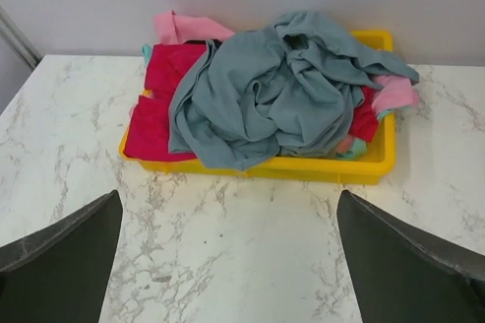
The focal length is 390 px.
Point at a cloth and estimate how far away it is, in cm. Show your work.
Pixel: (277, 92)
Edges: (170, 134), (391, 53)
Apparent size = sqrt((391 - 170)^2 + (134 - 53)^2) = 235 px
Actual size: about 30.7 cm
Depth = focal length * actual size / apparent size = 390 * 30.7 / 235 = 50.9 cm
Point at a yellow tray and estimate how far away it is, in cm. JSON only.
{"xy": [365, 170], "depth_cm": 44.7}
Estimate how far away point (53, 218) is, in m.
0.59
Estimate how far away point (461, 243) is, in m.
0.43
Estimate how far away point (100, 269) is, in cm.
12.6
